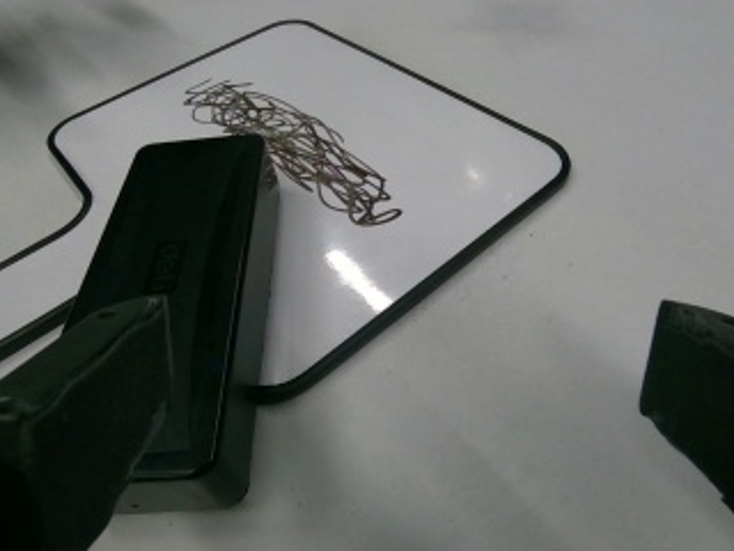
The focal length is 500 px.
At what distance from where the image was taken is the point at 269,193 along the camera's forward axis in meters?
0.181

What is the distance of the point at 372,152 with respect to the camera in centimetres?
21.5

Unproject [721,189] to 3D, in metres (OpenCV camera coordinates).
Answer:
(0.133, -0.032, 0.189)

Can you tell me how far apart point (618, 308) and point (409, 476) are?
0.085m

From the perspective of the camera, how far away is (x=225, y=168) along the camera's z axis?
0.171 meters

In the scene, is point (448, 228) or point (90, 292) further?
point (448, 228)

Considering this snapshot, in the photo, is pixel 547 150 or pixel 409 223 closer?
pixel 409 223

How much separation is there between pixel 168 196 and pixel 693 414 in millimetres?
153

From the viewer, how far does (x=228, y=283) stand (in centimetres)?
13.9

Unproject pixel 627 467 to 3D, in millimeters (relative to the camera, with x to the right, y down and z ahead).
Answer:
(67, 50, 130)

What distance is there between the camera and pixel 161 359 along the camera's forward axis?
8.0 cm

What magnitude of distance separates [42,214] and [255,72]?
12.9 centimetres

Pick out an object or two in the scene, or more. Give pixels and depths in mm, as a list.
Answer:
- eraser [186,251]: 148 mm

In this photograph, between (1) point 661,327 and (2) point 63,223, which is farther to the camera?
(2) point 63,223

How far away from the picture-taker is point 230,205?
0.159m

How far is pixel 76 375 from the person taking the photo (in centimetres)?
6.1

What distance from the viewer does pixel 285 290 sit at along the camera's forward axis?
172 millimetres

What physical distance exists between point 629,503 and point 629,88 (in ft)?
0.622
